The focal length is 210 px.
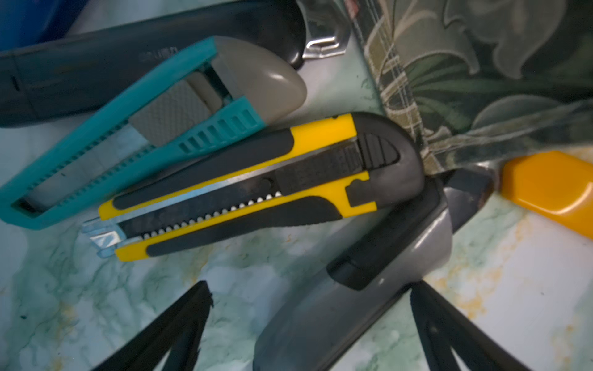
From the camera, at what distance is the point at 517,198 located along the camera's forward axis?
0.086 metres

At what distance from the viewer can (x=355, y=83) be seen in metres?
0.089

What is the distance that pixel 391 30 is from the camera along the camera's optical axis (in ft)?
0.254

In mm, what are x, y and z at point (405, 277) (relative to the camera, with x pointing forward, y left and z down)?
(81, -39, 38)

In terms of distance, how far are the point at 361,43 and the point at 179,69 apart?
7.0cm

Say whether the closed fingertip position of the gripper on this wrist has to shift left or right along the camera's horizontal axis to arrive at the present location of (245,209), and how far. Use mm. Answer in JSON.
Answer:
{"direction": "left", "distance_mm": 25}

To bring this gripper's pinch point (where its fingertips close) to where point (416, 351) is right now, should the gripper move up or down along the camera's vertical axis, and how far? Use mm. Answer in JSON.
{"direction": "down", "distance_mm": 36}

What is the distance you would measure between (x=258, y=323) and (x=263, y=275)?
0.027 metres

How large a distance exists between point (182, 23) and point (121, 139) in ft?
0.163

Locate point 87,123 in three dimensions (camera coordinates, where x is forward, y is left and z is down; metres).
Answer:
(0.080, 0.085, -0.018)

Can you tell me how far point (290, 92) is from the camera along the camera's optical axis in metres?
0.076

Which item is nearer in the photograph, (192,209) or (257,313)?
(192,209)

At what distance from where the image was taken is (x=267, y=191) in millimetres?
82

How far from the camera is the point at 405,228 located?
80 millimetres

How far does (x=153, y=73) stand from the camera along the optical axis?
0.073 meters

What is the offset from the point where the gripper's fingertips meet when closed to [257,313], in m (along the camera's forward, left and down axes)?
(0.015, 0.026, 0.019)

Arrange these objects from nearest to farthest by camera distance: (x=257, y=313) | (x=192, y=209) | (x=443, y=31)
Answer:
(x=443, y=31), (x=192, y=209), (x=257, y=313)

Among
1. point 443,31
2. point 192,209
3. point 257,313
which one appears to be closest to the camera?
point 443,31

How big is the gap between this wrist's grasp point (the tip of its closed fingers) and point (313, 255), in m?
0.015

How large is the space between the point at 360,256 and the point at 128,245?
0.105 meters

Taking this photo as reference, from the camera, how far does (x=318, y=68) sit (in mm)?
89

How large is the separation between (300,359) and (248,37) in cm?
12.4

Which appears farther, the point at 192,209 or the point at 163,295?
the point at 163,295

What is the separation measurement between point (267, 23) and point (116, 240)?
4.43 inches

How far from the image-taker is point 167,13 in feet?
0.304

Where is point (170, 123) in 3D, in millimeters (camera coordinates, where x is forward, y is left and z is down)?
(77, 50, -18)

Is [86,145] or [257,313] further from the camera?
[257,313]
